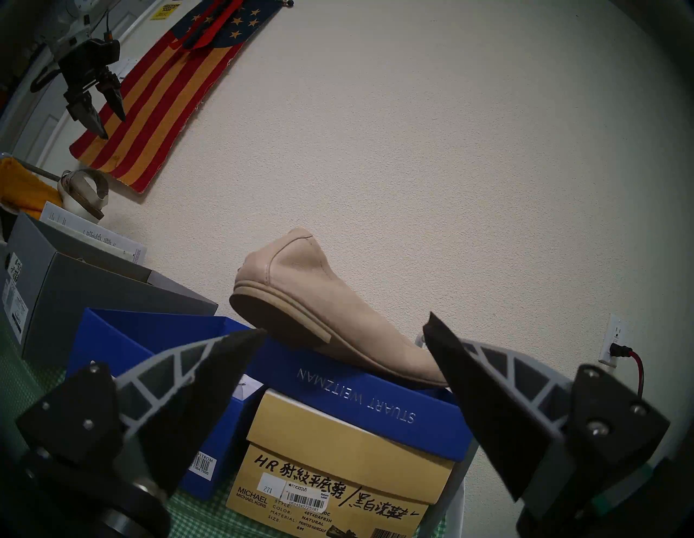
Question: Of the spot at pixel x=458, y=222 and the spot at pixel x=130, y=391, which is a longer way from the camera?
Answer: the spot at pixel x=458, y=222

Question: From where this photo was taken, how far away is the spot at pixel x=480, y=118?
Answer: 57.4 cm

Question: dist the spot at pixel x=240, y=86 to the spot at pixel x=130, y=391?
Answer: 76.4 cm

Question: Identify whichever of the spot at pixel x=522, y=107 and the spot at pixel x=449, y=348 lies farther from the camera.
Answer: the spot at pixel x=522, y=107

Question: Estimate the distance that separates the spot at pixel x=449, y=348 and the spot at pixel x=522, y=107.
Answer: 76.4 cm

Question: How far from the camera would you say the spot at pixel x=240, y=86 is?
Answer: 61.5 cm

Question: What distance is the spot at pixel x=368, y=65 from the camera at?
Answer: 61.0 cm

